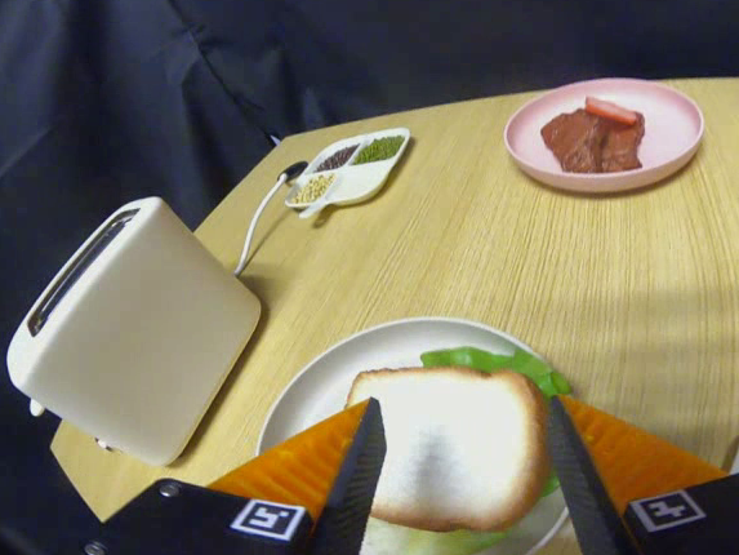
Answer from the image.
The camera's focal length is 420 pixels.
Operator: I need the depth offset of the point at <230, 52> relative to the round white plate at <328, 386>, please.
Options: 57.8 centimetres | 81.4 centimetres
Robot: 57.8 centimetres
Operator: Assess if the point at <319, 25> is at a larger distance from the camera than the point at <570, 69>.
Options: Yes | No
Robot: Yes
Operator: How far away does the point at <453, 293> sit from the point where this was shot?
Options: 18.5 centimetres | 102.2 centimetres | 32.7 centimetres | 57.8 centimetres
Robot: 32.7 centimetres
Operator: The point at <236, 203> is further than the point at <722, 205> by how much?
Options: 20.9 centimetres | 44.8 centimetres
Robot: 44.8 centimetres
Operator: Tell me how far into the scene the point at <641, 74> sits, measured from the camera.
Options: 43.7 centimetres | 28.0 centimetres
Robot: 43.7 centimetres
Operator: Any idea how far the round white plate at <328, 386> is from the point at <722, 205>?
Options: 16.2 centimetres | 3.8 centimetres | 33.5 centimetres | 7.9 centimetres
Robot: 33.5 centimetres
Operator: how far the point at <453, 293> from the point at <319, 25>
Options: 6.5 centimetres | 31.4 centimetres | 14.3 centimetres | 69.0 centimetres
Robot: 69.0 centimetres
